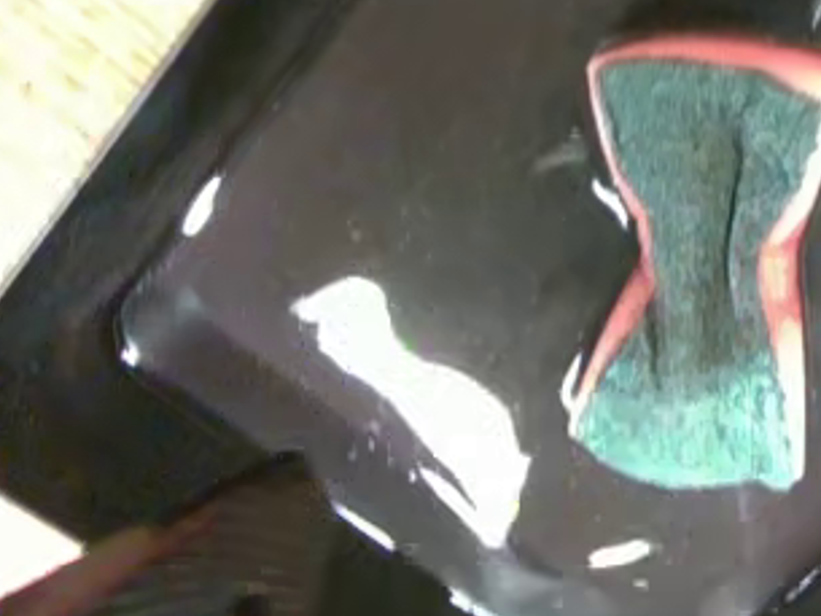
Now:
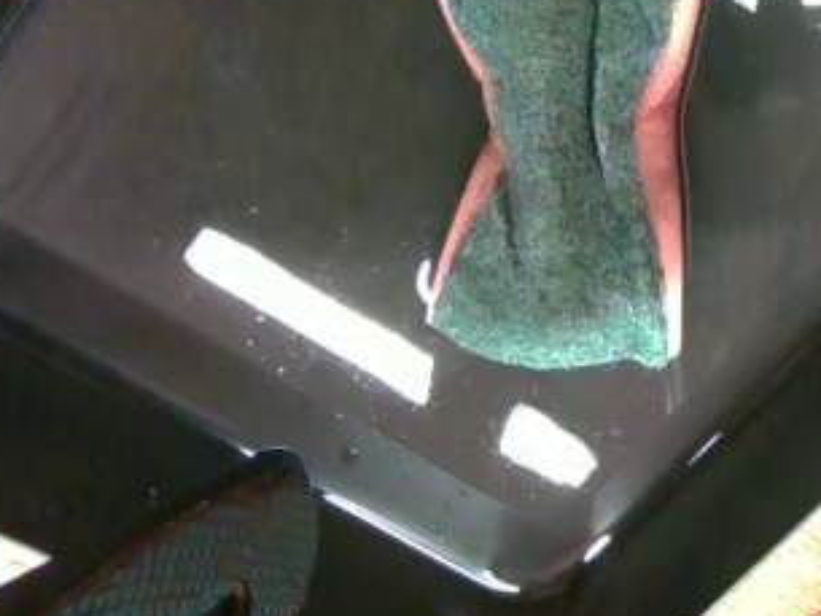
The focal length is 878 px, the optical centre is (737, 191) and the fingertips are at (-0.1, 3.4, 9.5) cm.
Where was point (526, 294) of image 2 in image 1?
[664, 416]
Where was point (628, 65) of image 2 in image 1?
[763, 210]
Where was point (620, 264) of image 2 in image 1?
[749, 390]
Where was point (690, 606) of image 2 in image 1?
out of view
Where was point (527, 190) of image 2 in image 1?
[672, 322]
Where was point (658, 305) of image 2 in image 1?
[783, 429]
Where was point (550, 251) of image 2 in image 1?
[688, 378]
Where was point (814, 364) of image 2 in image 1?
out of view
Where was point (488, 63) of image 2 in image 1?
[645, 204]
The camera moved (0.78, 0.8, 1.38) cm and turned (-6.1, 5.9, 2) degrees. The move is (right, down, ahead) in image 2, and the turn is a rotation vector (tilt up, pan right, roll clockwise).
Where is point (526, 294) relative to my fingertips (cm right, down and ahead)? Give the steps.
In image 1: (664, 416)
Lens distortion: small
Corrected for the turn = (664, 416) rotated by (6.1, -5.9, -2) degrees = (581, 325)
Shift in x = 581 - 526 = 55 px
Pixels from centre = 581 - 737 = -156 px
Depth = (focal length × move right - pixels from centre × move ahead) / shift = (878 × 0.78 - (-156) × 1.38) / 55 = (684.84 - (-215.28)) / 55 = 900.12 / 55 = 16.4 cm
Right of the camera = (x - centre x) × depth / focal length = (526 - 737) × 16.4 / 878 = -3.9 cm
Down from the camera = (y - centre y) × depth / focal length = (294 - 191) × 16.4 / 878 = 1.9 cm
Offset = (right, down, depth) - fingertips = (-3.9, 1.9, 16.4) - (-0.1, 3.4, 9.5) = (-3.8, -1.5, 6.9) cm
Between the fingers? no
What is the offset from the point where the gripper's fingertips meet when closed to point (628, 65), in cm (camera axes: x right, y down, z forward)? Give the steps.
In image 1: (763, 210)
Lens distortion: small
Corrected for the turn = (763, 210) rotated by (6.1, -5.9, -2) degrees = (671, 117)
Shift in y = 117 - 65 = 52 px
Pixels from centre = 117 - 191 = -74 px
Depth = (focal length × move down - pixels from centre × move ahead) / shift = (878 × 0.8 - (-74) × 1.38) / 52 = (702.4 - (-102.12)) / 52 = 804.52 / 52 = 15.5 cm
Right of the camera = (x - centre x) × depth / focal length = (628 - 737) × 15.5 / 878 = -1.9 cm
Down from the camera = (y - centre y) × depth / focal length = (65 - 191) × 15.5 / 878 = -2.2 cm
Offset = (right, down, depth) - fingertips = (-1.9, -2.2, 15.5) - (-0.1, 3.4, 9.5) = (-1.8, -5.6, 6.0) cm
Between the fingers? no
